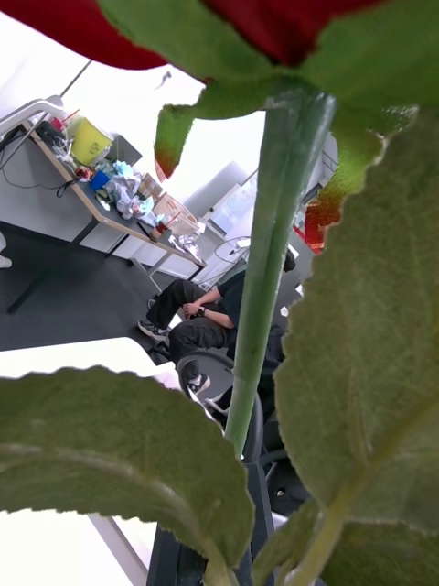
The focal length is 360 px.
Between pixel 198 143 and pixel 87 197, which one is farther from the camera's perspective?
pixel 198 143

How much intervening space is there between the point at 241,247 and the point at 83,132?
1.909 meters

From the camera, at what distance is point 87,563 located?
1.438 ft

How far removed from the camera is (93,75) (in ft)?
6.452

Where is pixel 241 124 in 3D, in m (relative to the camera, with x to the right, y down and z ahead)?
(0.227, -1.570, 3.330)

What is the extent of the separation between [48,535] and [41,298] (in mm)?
1952

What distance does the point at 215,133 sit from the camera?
3.144 metres

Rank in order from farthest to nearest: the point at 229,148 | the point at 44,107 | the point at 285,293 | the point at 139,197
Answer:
the point at 285,293
the point at 229,148
the point at 139,197
the point at 44,107

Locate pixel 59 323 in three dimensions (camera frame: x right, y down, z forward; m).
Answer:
(-0.932, 0.180, 2.114)

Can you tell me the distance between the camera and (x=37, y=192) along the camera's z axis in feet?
7.678

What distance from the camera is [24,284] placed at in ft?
6.906

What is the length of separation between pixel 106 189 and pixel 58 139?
366 millimetres

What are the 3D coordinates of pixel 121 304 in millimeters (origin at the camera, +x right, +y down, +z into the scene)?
(-803, 94, 2995)

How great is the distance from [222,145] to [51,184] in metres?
1.634

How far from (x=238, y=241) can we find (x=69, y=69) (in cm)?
219.1

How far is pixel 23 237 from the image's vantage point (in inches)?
97.89

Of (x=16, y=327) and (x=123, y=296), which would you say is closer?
(x=16, y=327)

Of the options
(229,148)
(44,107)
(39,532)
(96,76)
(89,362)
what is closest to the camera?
(39,532)

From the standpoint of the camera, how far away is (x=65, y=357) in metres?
0.696

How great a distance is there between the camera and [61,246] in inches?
112.87

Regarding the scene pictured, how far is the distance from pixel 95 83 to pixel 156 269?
2286mm

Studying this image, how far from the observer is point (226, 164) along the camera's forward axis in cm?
359.5
